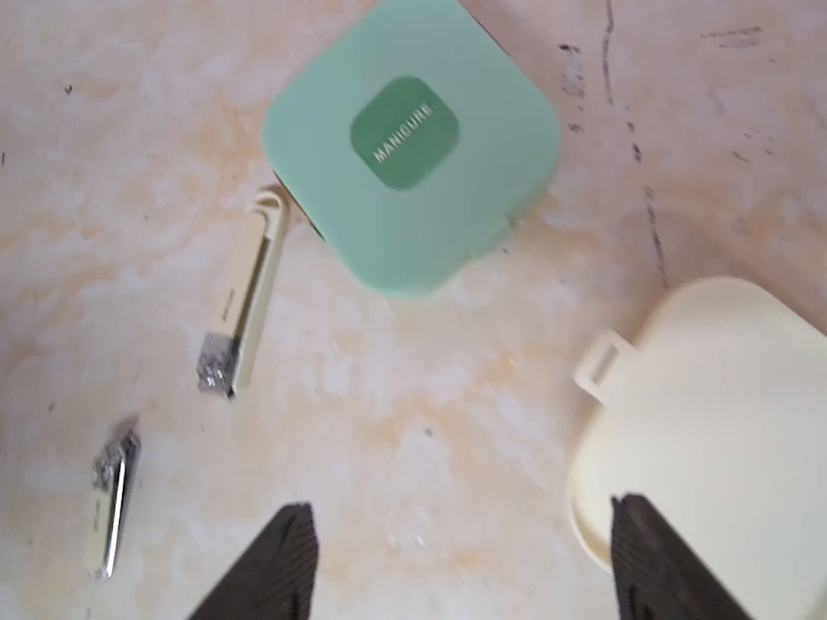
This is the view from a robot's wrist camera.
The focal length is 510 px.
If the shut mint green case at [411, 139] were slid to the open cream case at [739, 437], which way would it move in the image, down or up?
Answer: Down.
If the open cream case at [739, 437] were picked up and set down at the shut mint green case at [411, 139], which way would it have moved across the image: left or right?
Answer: Left.
